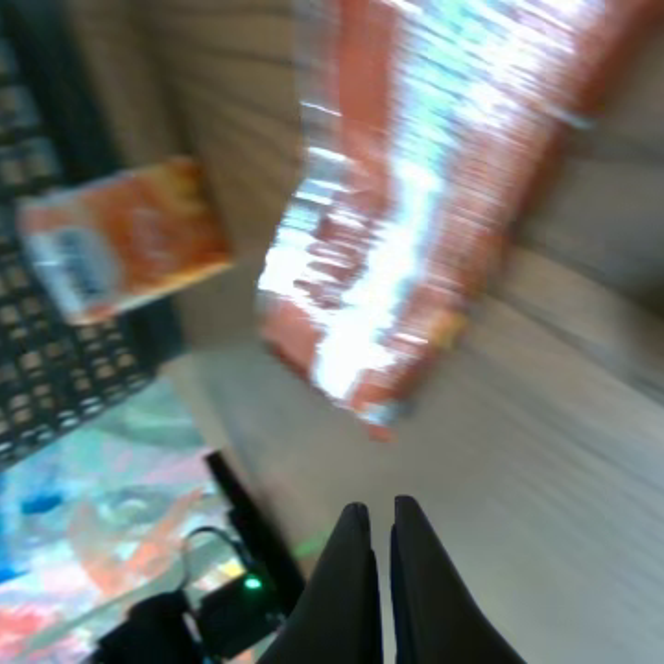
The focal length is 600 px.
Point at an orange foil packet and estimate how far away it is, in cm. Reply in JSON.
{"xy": [120, 237], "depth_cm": 25.3}
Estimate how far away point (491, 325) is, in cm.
11.9
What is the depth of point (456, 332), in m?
0.131
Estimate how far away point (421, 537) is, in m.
0.077
